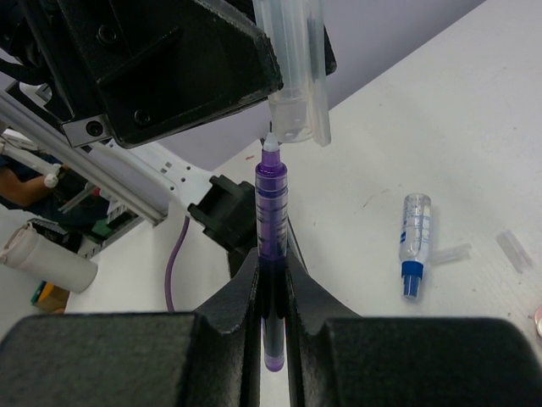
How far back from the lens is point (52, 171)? 1329 mm
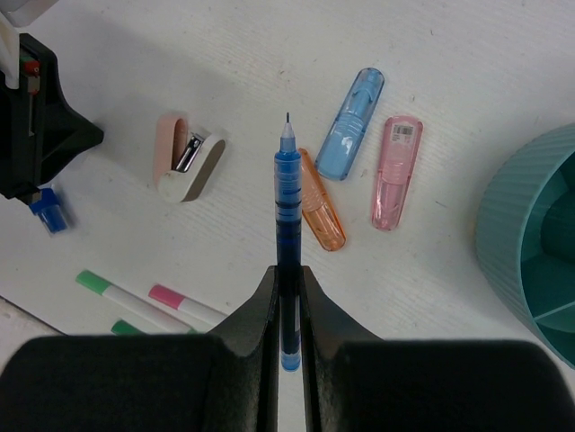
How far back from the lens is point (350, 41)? 263 mm
